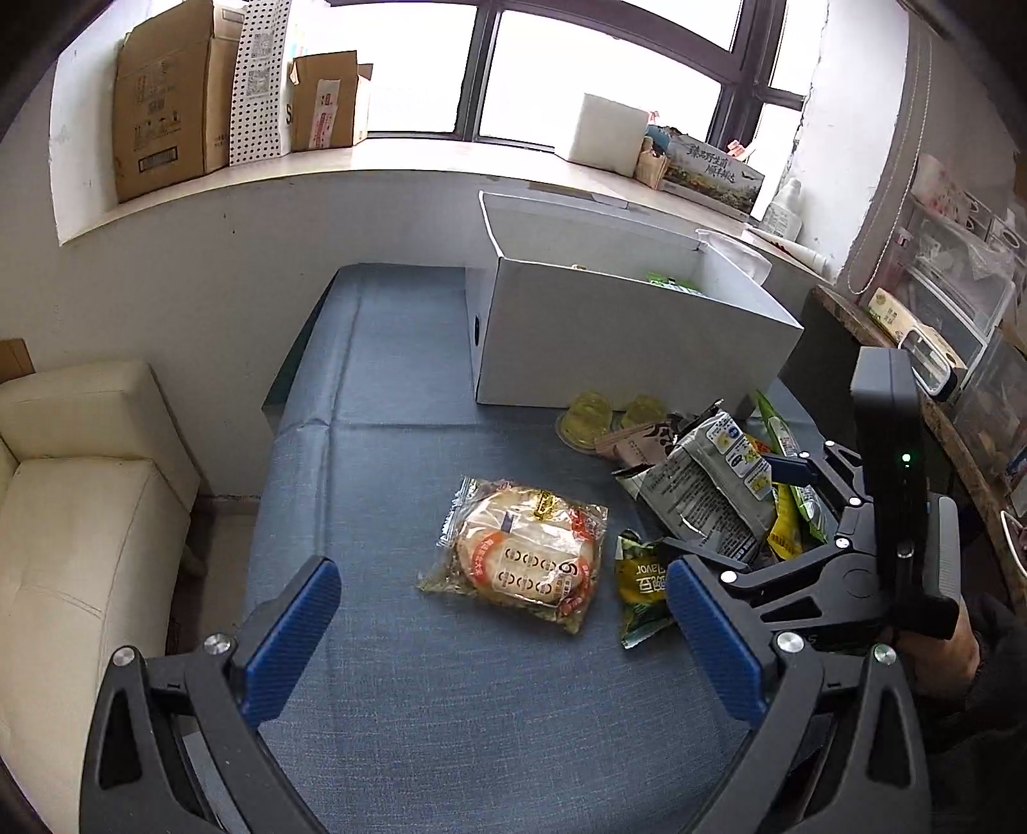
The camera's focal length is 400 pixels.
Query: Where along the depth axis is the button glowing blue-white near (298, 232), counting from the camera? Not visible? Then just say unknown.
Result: unknown
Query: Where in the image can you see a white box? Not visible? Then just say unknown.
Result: (630, 347)
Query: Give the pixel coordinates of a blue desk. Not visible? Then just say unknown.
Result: (386, 450)
